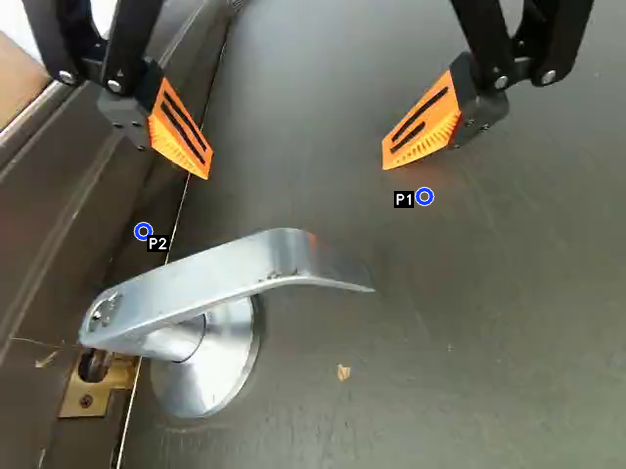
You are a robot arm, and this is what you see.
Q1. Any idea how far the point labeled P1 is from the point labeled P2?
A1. About 223 millimetres.

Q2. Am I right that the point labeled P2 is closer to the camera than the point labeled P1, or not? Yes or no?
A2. No.

